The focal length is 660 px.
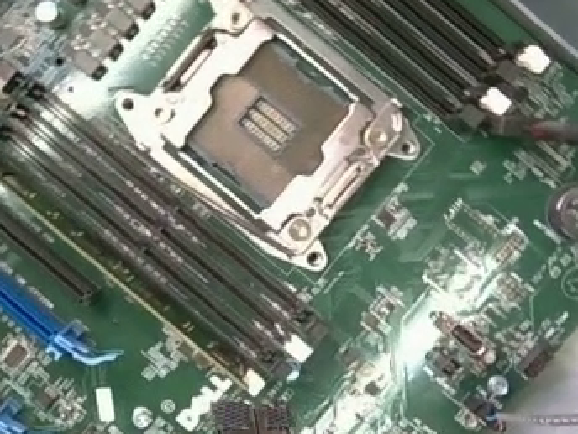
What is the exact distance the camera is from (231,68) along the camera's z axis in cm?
25.5

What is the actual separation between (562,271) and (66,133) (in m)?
0.203

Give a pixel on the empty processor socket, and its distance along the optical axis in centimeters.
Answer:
[264, 132], 26.0 centimeters

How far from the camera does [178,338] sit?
26.2cm

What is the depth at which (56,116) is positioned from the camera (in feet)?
0.831

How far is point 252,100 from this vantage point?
0.845ft

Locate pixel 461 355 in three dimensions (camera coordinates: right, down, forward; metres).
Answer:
(0.067, 0.055, 0.268)

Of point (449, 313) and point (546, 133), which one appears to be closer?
point (546, 133)

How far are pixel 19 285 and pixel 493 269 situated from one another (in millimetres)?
189

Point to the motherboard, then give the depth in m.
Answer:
(439, 266), 0.268 m

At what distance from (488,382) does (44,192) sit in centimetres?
19.1

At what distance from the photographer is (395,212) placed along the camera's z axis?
26.6 cm

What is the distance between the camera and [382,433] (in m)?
0.268

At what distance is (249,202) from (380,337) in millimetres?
74

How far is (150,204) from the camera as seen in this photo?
0.846 feet

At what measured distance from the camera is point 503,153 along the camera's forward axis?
0.268 m

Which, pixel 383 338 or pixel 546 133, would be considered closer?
pixel 546 133

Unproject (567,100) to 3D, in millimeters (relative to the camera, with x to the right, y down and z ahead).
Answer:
(108, -46, 269)

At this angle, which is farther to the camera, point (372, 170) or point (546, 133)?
point (372, 170)
